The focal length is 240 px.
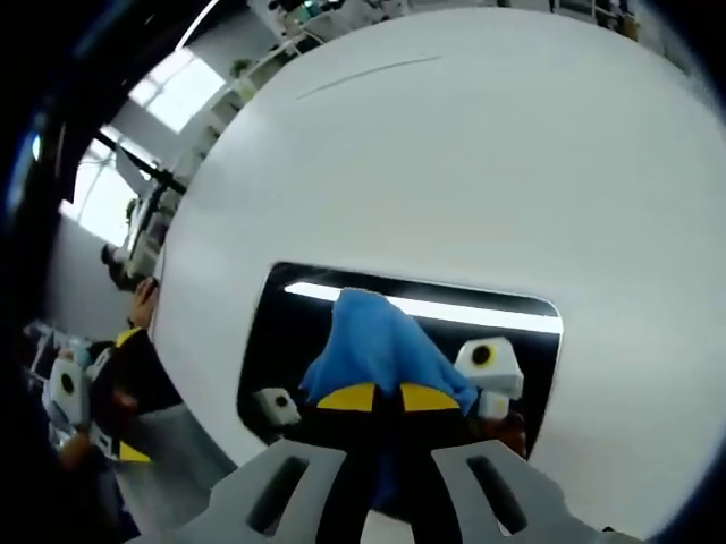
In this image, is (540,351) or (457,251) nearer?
(540,351)

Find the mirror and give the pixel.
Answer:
(284, 328)

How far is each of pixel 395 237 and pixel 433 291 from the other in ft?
0.170

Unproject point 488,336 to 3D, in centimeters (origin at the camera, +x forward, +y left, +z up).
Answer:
(11.9, -6.1, -3.2)

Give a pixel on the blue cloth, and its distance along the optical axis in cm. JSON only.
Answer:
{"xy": [370, 340], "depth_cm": 11.5}

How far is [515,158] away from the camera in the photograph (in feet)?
0.486

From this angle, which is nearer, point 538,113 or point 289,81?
point 538,113

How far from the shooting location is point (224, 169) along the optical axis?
0.410 metres

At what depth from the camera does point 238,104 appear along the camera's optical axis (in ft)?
9.416

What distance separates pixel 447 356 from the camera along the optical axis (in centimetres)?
12.5

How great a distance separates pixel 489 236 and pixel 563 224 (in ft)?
0.180

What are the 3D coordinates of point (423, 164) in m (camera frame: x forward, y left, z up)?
(0.181, -0.039, 0.094)

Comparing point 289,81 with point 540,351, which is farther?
point 289,81

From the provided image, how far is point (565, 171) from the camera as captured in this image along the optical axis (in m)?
0.127

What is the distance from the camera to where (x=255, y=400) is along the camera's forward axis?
17.1 centimetres

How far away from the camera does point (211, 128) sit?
10.194ft

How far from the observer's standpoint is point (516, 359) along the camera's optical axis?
107 mm

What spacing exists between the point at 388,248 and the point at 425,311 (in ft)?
0.179

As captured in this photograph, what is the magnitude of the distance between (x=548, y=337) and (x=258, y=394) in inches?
8.63
